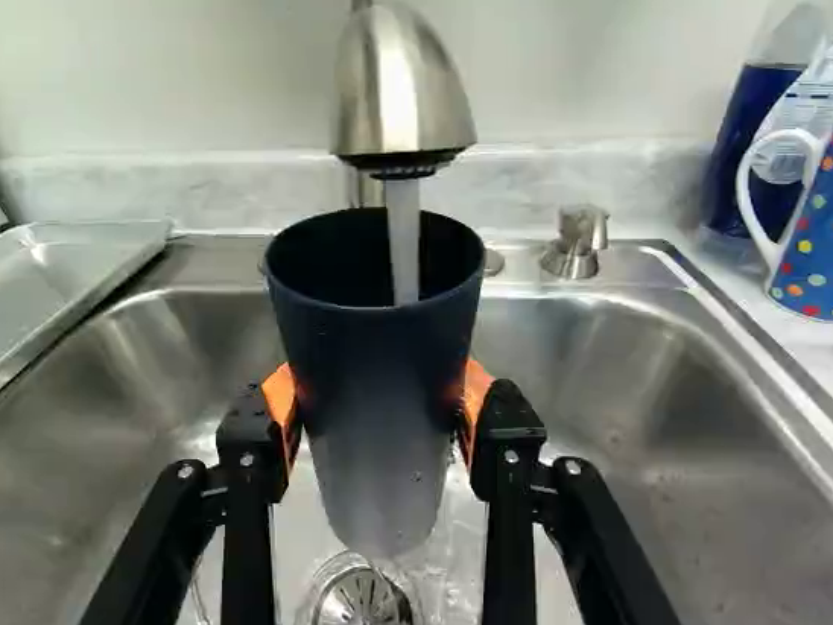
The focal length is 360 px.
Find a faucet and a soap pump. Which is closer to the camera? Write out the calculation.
Faucet: at (400, 88), depth: about 11.7 cm
Soap pump: at (575, 242), depth: about 33.7 cm
Compare the depths: 11.7 < 33.7
Answer: faucet
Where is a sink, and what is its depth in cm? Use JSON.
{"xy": [681, 453], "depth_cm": 29.4}
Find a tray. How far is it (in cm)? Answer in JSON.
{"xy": [14, 317], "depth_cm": 35.8}
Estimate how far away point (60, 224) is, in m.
0.480
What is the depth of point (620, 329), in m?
0.323
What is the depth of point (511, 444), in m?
0.124
